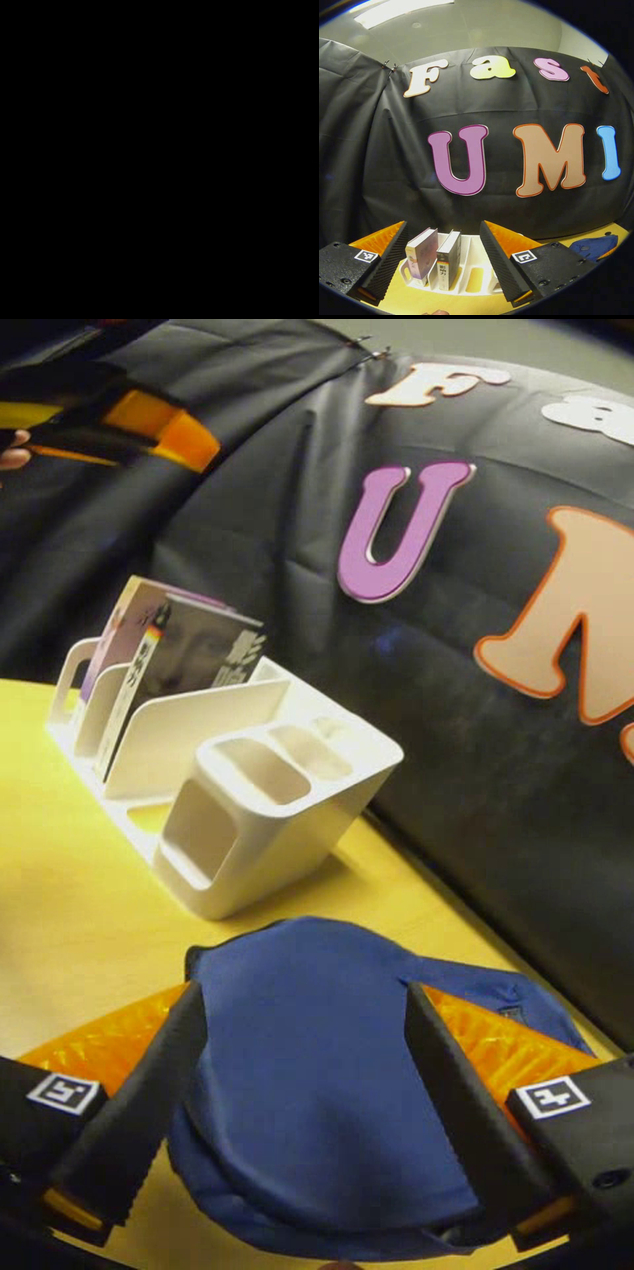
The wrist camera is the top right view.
Measure the straight-line distance from the pale pink-covered book @ (422, 258) to the dark-covered book @ (448, 260). Report lengths in centimetres.
Answer: ~8.3 centimeters
What's the distance to the spot at pixel (340, 131) from the camera position in centimetres?
Answer: I'd say 41.5 centimeters.
Out of the pale pink-covered book @ (422, 258) and the spot at pixel (523, 171), which is closer in?
Answer: The pale pink-covered book @ (422, 258) is nearer the lens.
The spot at pixel (517, 144) and the spot at pixel (483, 63): distance in centimetres?
Answer: Just about 57.3 centimeters.
What depth does the camera see the dark-covered book @ (448, 260) at in centimetres?
Answer: Roughly 22.1 centimeters.
How far does the spot at pixel (327, 161) lie from the point of view of this shot in centimetres?
Answer: Looks like 34.4 centimeters.
